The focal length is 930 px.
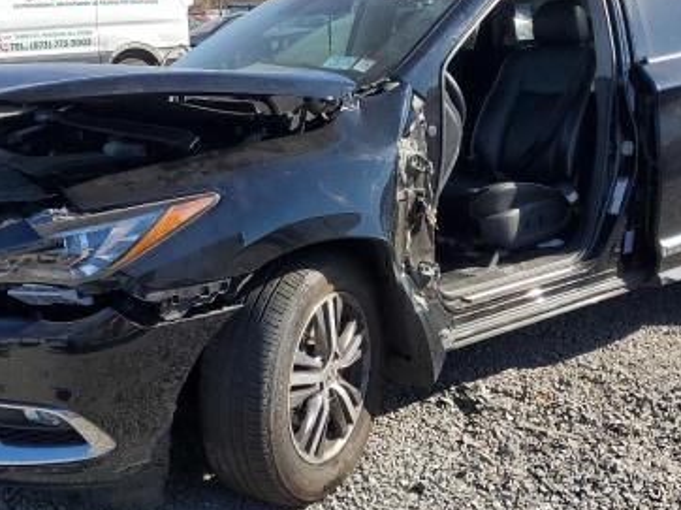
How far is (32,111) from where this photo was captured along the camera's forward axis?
11.8 feet

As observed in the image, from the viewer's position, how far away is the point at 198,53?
14.1 feet

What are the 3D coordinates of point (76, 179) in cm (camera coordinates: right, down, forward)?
(-82, -23, 287)

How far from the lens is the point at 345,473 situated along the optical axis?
10.1 feet

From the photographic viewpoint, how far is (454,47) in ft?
11.2

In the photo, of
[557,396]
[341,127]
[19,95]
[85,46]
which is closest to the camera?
[19,95]

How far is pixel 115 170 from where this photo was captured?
290cm

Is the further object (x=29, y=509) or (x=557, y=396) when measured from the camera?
(x=557, y=396)

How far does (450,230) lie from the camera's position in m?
4.09

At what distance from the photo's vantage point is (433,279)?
3.23 meters

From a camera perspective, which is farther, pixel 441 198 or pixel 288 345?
pixel 441 198

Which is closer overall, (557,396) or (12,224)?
(12,224)

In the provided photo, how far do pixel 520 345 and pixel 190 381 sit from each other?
2.03 metres

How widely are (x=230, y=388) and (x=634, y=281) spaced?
205cm

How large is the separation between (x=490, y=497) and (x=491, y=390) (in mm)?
852

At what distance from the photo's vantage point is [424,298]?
3168mm

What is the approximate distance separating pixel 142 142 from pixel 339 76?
2.55 feet

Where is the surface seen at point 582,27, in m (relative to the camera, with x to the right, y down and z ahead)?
(1.13, -1.07, 4.33)

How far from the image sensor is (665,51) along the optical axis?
13.4 feet

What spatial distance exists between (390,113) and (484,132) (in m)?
1.51

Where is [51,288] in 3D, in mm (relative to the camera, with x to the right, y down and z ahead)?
(-794, 92, 2550)

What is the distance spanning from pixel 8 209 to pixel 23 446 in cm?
70

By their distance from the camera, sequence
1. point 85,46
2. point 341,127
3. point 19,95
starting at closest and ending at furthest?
point 19,95
point 341,127
point 85,46
